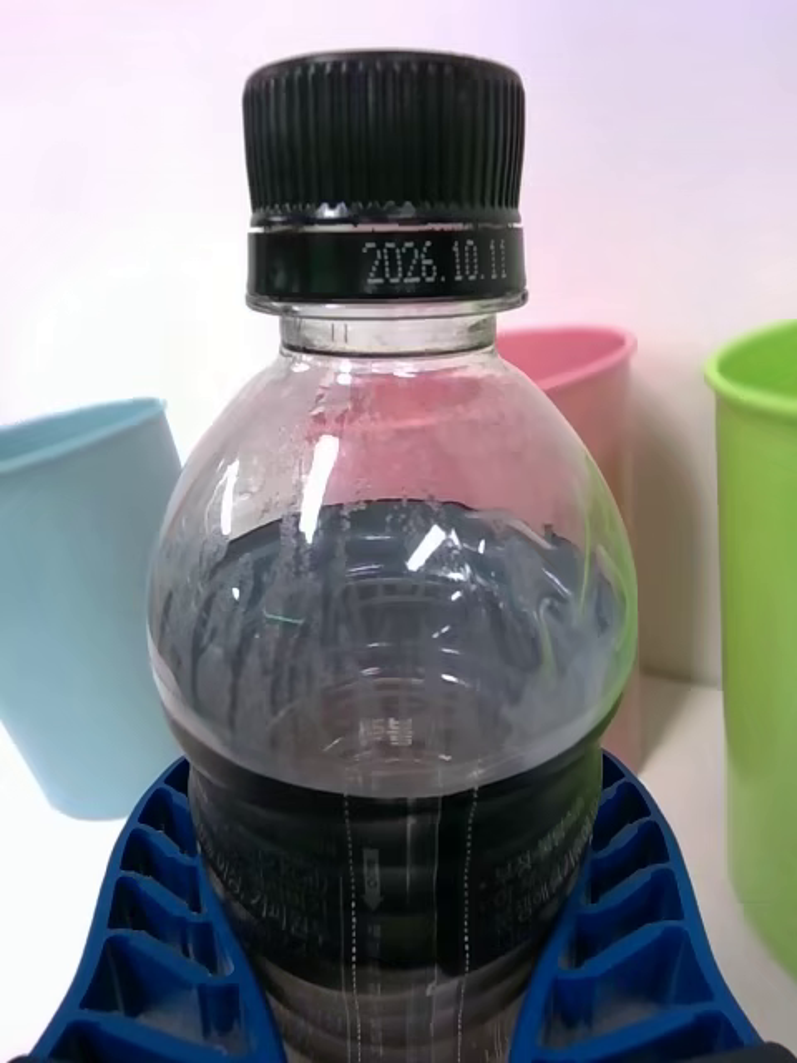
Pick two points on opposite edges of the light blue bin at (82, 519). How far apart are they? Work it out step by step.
Actual size ~ 26.7 cm
Opposite edges: (89, 407), (89, 816)
Apparent size = 816 - 407 = 409 px
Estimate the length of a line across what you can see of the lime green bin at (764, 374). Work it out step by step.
Actual size ~ 23.0 cm
Opposite edges: (751, 336), (751, 922)
Apparent size = 922 - 336 = 586 px
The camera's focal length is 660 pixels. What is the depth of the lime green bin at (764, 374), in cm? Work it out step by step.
Distance from the camera = focal length * actual size / apparent size = 660 * 23.0 / 586 = 25.9 cm
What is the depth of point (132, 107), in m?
0.45
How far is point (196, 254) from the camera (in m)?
0.48
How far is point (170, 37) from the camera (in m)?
0.41
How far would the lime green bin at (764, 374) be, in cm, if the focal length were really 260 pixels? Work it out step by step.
Distance from the camera = focal length * actual size / apparent size = 260 * 23.0 / 586 = 10.2 cm
